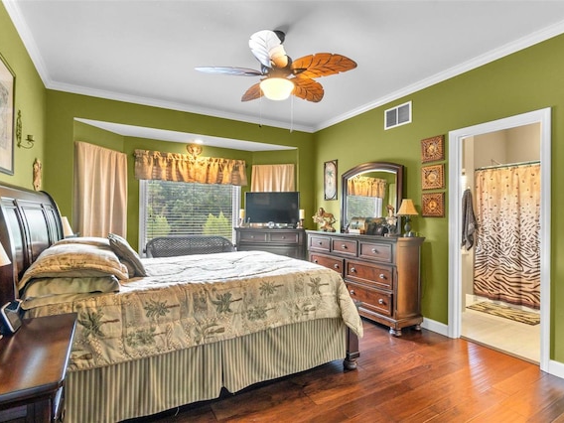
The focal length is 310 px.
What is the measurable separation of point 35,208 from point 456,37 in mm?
3721

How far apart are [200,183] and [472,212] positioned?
4360 millimetres

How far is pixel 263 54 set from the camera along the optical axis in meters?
2.40

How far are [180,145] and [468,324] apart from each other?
489 cm

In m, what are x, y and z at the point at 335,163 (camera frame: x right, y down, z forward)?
(0.89, -0.80, 5.04)

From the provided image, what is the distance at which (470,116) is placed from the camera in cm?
309

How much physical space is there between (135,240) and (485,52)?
5056mm

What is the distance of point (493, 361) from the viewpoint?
2.65m

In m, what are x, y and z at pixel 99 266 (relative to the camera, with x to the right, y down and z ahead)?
(-1.08, 0.33, 1.87)

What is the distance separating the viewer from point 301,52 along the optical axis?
116 inches

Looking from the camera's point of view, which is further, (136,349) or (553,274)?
(553,274)

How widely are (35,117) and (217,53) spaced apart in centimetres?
201

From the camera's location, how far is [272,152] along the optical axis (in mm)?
5650

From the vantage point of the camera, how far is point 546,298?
97.6 inches

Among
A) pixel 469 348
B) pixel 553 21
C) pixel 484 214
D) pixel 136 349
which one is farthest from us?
pixel 484 214

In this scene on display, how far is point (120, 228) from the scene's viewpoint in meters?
4.60

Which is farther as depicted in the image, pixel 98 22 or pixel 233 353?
pixel 98 22

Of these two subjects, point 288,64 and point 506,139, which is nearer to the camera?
point 288,64

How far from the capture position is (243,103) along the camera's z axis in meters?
4.40

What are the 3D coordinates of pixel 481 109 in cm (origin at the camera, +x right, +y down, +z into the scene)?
(201, -103, 300)

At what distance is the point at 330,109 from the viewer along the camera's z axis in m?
4.58

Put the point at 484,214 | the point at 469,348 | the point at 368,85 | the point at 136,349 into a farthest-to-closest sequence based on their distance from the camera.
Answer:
the point at 484,214, the point at 368,85, the point at 469,348, the point at 136,349

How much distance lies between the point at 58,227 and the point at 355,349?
113 inches
